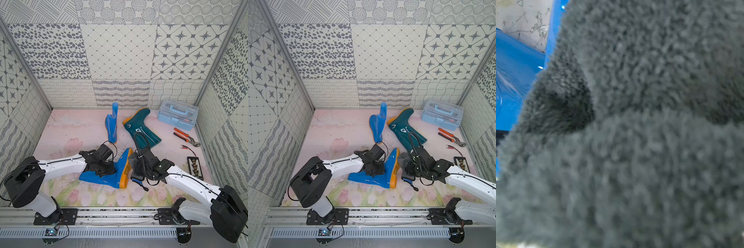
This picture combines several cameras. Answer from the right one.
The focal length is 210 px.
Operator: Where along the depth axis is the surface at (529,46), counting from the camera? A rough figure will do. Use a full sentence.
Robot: Looking through the camera, the surface at (529,46) is about 27 centimeters away.
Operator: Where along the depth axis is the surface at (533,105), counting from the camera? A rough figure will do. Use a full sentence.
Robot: Looking through the camera, the surface at (533,105) is about 7 centimeters away.
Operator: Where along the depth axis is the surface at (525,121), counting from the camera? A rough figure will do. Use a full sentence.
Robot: Looking through the camera, the surface at (525,121) is about 8 centimeters away.
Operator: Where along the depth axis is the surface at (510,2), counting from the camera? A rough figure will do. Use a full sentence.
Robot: Looking through the camera, the surface at (510,2) is about 29 centimeters away.
